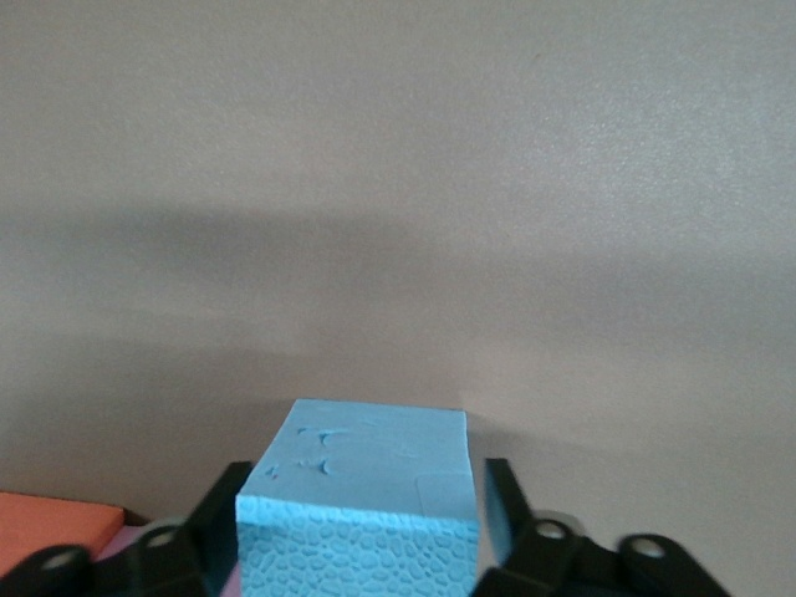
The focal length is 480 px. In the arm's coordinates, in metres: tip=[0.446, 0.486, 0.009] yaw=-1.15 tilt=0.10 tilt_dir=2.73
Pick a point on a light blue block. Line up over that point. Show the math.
Light blue block: pixel (355, 496)
Where the gripper would land: (369, 475)
Gap right in the image ≈ 0.003 m
Gap up in the image ≈ 0.022 m, ignoring height (the point only appears below the landing spot because of the viewpoint)
Image right, in the arm's axes = (cos(yaw), sin(yaw)) = (cos(-1.15), sin(-1.15)) = (0.408, -0.913)
Image up, in the arm's axes = (-sin(yaw), cos(yaw)) = (0.913, 0.408)
Move = gap right × image right + gap up × image up = 0.003 × (0.408, -0.913) + 0.022 × (0.913, 0.408) = (0.021, 0.006) m
Goal = tip + move = (0.446, 0.486) + (0.021, 0.006) = (0.467, 0.492) m
Length of the move = √(0.021² + 0.006²) = 0.022 m
Already lined up (within 0.02 m)? 0.022 ≥ 0.02, so no
